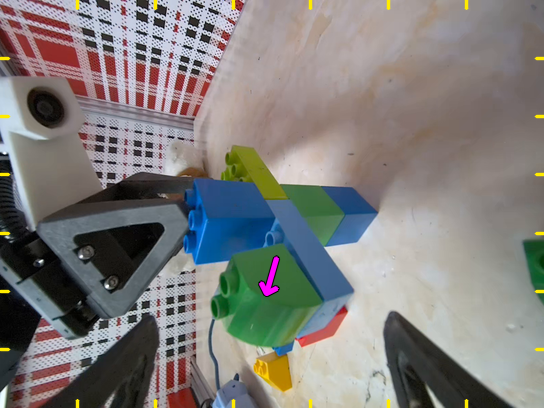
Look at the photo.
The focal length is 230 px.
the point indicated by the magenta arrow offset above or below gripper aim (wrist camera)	20 millimeters up
